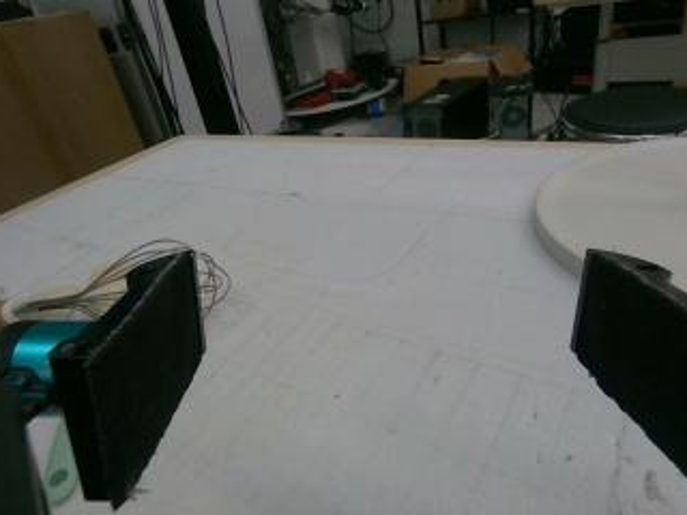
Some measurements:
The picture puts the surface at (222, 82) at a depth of 1.4 m.
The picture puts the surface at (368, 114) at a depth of 3.0 m.
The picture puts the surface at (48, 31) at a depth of 1.7 m.
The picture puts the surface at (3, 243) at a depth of 0.5 m.
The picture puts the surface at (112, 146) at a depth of 2.0 m.
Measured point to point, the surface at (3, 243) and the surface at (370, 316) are 0.4 m apart.
